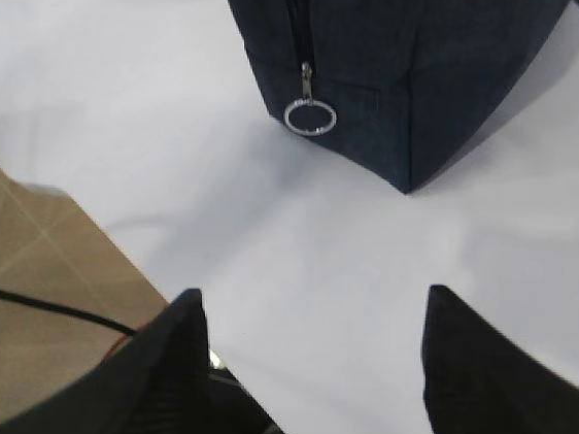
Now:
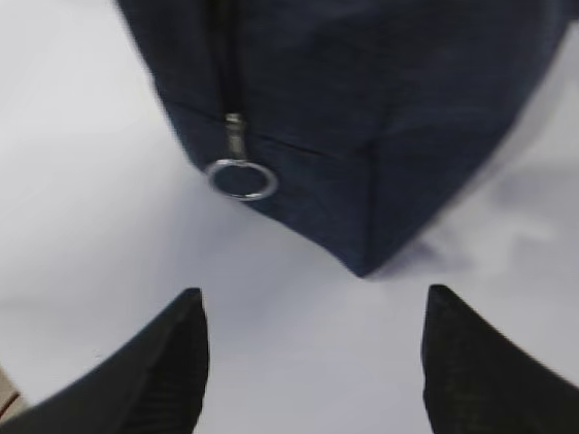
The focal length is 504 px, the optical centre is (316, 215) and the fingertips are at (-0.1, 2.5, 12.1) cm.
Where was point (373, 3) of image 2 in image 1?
out of view
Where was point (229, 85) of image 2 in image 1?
[301, 40]
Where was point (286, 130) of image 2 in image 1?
[343, 71]
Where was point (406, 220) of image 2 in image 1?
[438, 142]
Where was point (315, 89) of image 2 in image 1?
[359, 35]
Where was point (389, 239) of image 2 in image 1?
[426, 158]
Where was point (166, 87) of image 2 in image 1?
[253, 49]
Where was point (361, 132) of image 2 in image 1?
[397, 68]
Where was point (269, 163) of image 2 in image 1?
[330, 101]
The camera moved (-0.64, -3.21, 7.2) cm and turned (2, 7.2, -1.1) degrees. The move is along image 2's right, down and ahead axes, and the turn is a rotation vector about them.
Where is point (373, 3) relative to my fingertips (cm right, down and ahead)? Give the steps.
Match in image 1: out of view, so can't triangulate
Depth ≈ 13.2 cm
Right of the camera = (x - centre x) × depth / focal length = (373 - 316) × 13.2 / 504 = 1.5 cm
Down from the camera = (y - centre y) × depth / focal length = (3 - 215) × 13.2 / 504 = -5.6 cm
Offset = (right, down, depth) - fingertips = (1.5, -5.6, 13.2) - (-0.1, 2.5, 12.1) = (1.6, -8.1, 1.1) cm
Between the fingers? no
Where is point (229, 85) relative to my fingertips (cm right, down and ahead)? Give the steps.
Match in image 1: (301, 40)
Lens distortion: small
Corrected for the turn = (301, 40) rotated by (-2, -7.2, 1.1) degrees = (241, 57)
Disparity in y = 57 - 85 = -28 px
Pixels from centre = 57 - 215 = -158 px
Depth = (focal length × move down - pixels from centre × move ahead) / disparity = (504 × (-3.21) - (-158) × 7.2) / (-28) = (-1617.84 - (-1137.6)) / (-28) = -480.24 / (-28) = 17.2 cm
Right of the camera = (x - centre x) × depth / focal length = (229 - 316) × 17.2 / 504 = -3.0 cm
Down from the camera = (y - centre y) × depth / focal length = (85 - 215) × 17.2 / 504 = -4.4 cm
Offset = (right, down, depth) - fingertips = (-3.0, -4.4, 17.2) - (-0.1, 2.5, 12.1) = (-2.9, -6.9, 5.1) cm
Between the fingers? no
